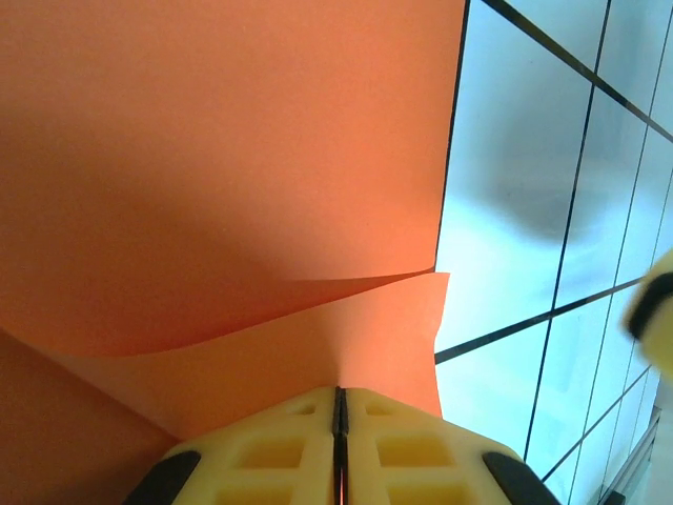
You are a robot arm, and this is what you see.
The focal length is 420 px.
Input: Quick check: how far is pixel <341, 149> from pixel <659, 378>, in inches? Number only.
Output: 22.5
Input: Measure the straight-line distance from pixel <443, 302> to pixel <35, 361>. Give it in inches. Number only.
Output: 3.8
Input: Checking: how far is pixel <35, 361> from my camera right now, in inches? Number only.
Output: 2.1
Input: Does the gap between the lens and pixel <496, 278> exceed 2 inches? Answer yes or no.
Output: Yes.
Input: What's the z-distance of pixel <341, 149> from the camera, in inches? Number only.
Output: 3.3
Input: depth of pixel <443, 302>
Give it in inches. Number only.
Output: 4.7
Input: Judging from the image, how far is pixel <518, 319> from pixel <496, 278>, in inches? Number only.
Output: 1.2
